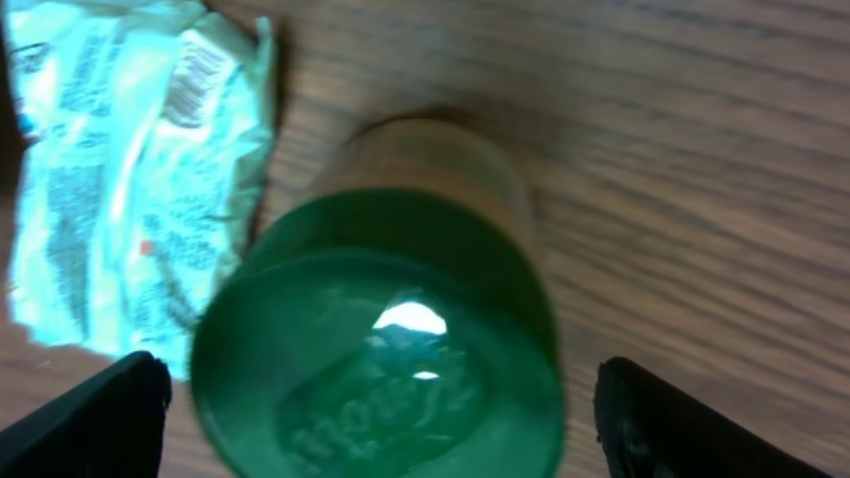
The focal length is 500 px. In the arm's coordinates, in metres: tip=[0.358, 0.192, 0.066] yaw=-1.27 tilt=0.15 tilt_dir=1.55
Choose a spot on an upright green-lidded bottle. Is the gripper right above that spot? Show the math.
Upright green-lidded bottle: at (381, 341)
Going straight down, the gripper lands at: (390, 381)
Offset right in the image ~ 0.001 m
Offset up in the image ~ 0.022 m
Image right, in the arm's axes = (cos(yaw), sin(yaw)) = (cos(-1.27), sin(-1.27)) = (0.296, -0.955)
Image up, in the arm's axes = (-sin(yaw), cos(yaw)) = (0.955, 0.296)
Move = offset right * image right + offset up * image up = 0.001 * (0.296, -0.955) + 0.022 * (0.955, 0.296) = (0.021, 0.006) m
Target = tip + move = (0.358, 0.192) + (0.021, 0.006) = (0.379, 0.198) m
Length of the move = sqrt(0.021**2 + 0.006**2) = 0.022 m
Lined up (within 0.02 m)? 0.022 >= 0.02, so no
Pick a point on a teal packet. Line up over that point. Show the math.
Teal packet: at (133, 184)
Going straight down, the gripper lands at: (390, 381)
Offset right in the image ~ -0.084 m
Offset up in the image ~ 0.016 m
Image right, in the arm's axes = (cos(yaw), sin(yaw)) = (cos(-1.27), sin(-1.27)) = (0.296, -0.955)
Image up, in the arm's axes = (-sin(yaw), cos(yaw)) = (0.955, 0.296)
Move = offset right * image right + offset up * image up = -0.084 * (0.296, -0.955) + 0.016 * (0.955, 0.296) = (-0.010, 0.085) m
Target = tip + move = (0.358, 0.192) + (-0.010, 0.085) = (0.348, 0.277) m
Length of the move = sqrt((-0.010)**2 + 0.085**2) = 0.086 m
Lined up before moving (within 0.02 m)? 0.086 >= 0.02, so no
